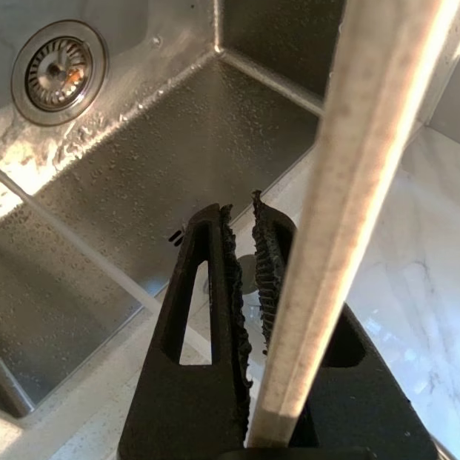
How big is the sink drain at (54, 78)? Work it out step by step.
True size ≈ 11.5 cm
Edge pixels: (26, 117), (91, 28)
Apparent size = √((91 - 26)² + (117 - 28)²) = 110 px
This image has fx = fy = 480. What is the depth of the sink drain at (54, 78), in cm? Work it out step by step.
Depth = focal length · true size / apparent size = 480 · 11.5 / 110 = 50.2 cm
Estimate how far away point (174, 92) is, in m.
0.64
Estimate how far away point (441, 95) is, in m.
0.69
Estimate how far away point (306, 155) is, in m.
0.59
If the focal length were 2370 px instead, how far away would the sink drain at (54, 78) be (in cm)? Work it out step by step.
Depth = focal length · true size / apparent size = 2370 · 11.5 / 110 = 247.8 cm
